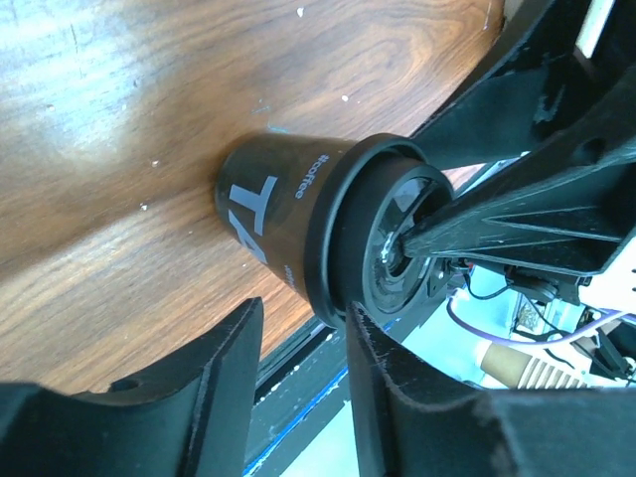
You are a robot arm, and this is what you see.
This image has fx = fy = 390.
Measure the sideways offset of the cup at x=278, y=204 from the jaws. 1 cm to the left to line up with the cup at x=278, y=204.
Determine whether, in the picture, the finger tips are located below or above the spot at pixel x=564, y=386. The finger tips appear above the spot at pixel x=564, y=386 in the picture.
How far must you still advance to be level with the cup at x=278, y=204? About 4 cm, forward only.
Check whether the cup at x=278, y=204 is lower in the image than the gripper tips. No.
